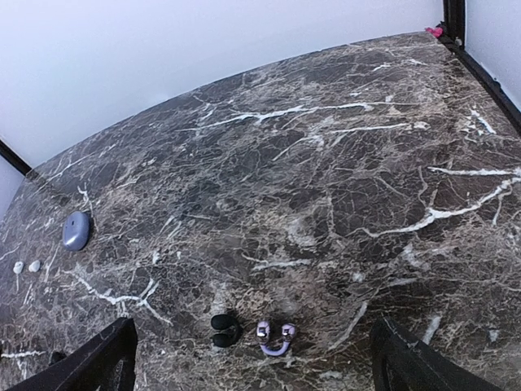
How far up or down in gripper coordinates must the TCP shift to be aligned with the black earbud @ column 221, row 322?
Move 8.2 cm down.

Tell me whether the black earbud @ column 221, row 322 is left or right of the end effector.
I'm going with left.

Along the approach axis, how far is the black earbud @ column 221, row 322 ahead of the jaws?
Around 7.3 cm forward.

